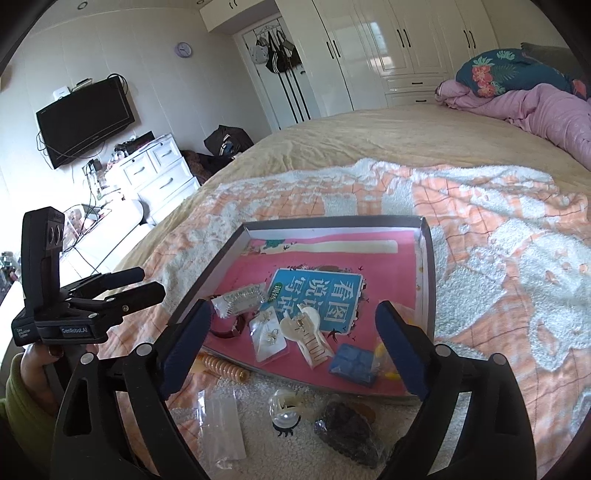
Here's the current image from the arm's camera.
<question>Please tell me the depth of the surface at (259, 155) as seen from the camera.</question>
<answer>100.2 cm.</answer>
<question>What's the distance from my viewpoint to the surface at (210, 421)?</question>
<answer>17.2 cm.</answer>
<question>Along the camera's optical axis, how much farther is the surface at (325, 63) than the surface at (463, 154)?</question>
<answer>144.4 cm.</answer>
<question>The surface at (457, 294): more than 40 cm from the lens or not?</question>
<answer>No.</answer>
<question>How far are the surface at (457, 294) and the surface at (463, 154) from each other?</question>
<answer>47.9 cm.</answer>
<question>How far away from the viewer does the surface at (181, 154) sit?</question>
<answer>157.5 cm.</answer>
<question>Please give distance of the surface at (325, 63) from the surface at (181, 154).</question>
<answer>180.6 cm.</answer>
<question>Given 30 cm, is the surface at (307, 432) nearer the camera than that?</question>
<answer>Yes.</answer>
